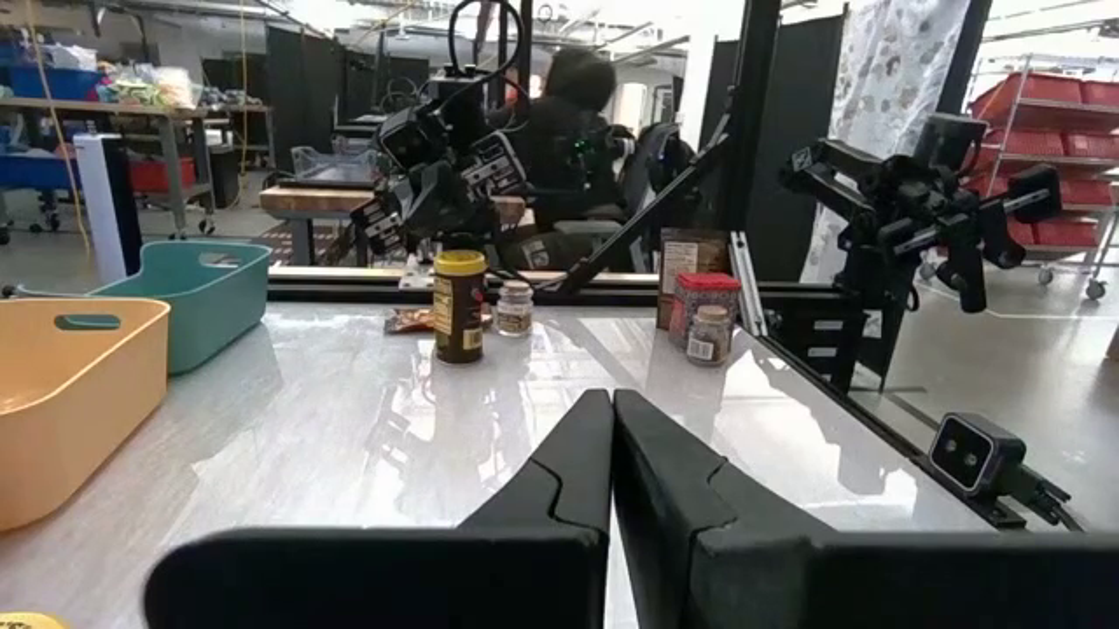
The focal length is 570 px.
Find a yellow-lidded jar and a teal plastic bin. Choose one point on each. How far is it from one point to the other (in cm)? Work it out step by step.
Yellow-lidded jar: at (460, 264), depth ~ 53.6 cm
Teal plastic bin: at (231, 280), depth ~ 55.1 cm
Gap across the image ~ 22.9 cm
Depth gap = 55.1 - 53.6 = 1.5 cm
Straight-line distance = sqrt(gap across the image**2 + depth gap**2) = sqrt(22.9**2 + 1.5**2) = 22.9 cm
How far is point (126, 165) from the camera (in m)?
2.507
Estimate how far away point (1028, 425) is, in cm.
228.6
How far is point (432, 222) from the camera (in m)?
0.520
